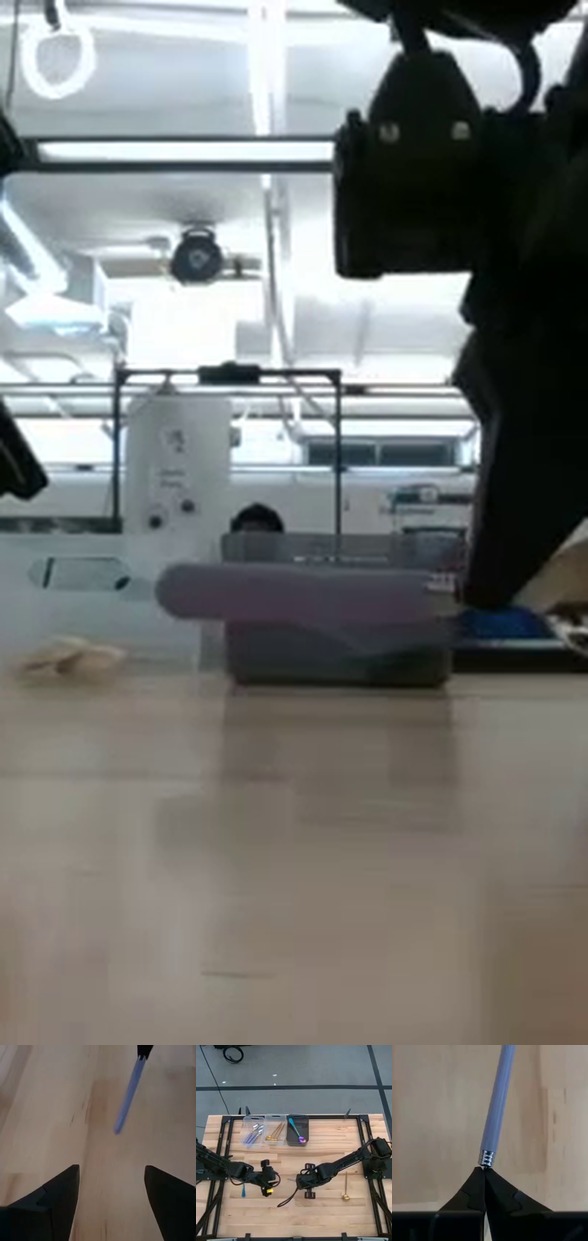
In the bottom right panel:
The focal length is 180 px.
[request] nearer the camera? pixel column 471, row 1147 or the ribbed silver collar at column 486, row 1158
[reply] The ribbed silver collar at column 486, row 1158
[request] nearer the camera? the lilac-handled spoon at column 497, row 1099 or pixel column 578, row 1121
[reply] The lilac-handled spoon at column 497, row 1099
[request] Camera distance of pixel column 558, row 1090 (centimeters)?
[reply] 16.2 centimeters
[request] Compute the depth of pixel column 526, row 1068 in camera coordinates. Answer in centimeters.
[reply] 15.6 centimeters
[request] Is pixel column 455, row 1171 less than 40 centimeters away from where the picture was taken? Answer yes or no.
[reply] Yes
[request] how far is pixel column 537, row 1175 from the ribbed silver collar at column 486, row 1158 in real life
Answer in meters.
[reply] 0.075 meters
